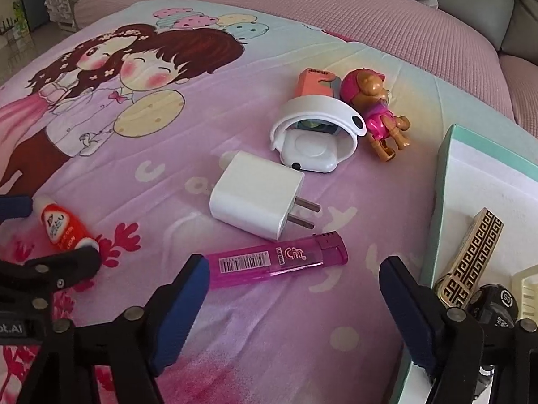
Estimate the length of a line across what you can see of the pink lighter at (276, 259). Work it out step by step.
Physical span ≈ 1.7 cm
Opposite edges: (273, 242), (279, 275)
Apparent span = √((279 - 273)² + (275 - 242)²) = 34 px
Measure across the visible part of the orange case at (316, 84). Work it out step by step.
Physical span ≈ 2.8 cm
Opposite edges: (297, 82), (331, 86)
Apparent span = √((331 - 297)² + (86 - 82)²) = 34 px
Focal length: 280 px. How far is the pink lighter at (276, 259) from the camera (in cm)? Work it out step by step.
Distance from the camera = focal length × physical span / apparent span = 280 × 1.7 / 34 = 14.0 cm
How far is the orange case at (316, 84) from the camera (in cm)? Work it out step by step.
Distance from the camera = focal length × physical span / apparent span = 280 × 2.8 / 34 = 23.1 cm
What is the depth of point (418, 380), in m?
0.104
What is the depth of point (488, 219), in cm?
14.7
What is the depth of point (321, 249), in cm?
14.4
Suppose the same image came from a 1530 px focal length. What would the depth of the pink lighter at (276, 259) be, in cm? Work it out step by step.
Distance from the camera = focal length × physical span / apparent span = 1530 × 1.7 / 34 = 76.5 cm
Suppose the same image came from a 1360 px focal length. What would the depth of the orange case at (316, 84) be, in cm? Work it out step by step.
Distance from the camera = focal length × physical span / apparent span = 1360 × 2.8 / 34 = 112.0 cm
